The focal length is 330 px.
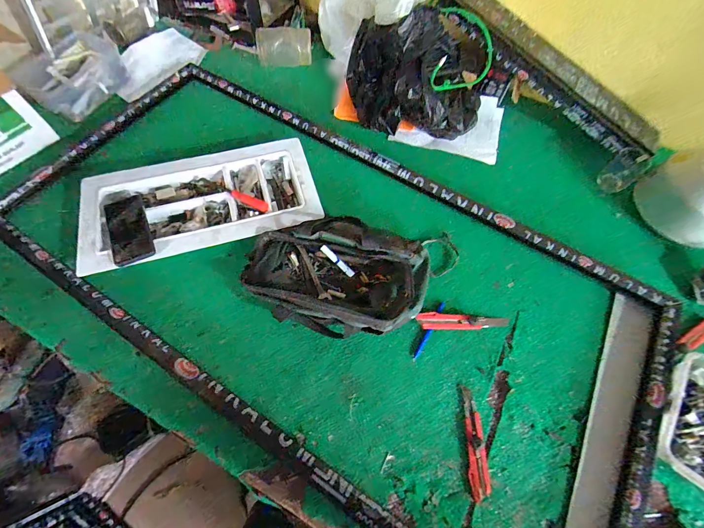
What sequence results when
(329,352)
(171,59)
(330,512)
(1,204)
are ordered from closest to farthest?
1. (330,512)
2. (329,352)
3. (1,204)
4. (171,59)

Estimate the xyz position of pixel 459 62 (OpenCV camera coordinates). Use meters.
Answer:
(0.279, -0.526, 0.872)

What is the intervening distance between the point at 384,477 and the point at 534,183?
3.238ft

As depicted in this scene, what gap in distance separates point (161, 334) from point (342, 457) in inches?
16.32

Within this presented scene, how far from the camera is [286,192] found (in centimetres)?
80.7

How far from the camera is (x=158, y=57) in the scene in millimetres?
996

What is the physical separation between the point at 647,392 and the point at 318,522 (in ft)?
2.04

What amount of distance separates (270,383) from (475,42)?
931 millimetres

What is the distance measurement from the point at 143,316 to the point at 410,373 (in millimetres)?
539

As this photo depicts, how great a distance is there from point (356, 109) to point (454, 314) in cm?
60.8

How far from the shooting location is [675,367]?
635 millimetres

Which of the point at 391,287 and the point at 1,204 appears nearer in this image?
the point at 391,287

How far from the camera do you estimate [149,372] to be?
24.13 inches

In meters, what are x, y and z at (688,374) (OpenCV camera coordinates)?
(0.635, 0.208, 0.632)

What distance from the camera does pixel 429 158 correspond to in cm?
92.2

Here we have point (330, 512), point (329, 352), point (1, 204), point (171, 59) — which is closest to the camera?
point (330, 512)

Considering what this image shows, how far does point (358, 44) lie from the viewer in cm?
94.4

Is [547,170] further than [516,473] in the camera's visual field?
Yes

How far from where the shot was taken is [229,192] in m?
0.75

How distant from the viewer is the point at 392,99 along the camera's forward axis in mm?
838

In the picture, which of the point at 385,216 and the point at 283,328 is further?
the point at 385,216

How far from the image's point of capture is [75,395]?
118.2cm

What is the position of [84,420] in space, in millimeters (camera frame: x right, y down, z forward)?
(-915, 537, 1146)
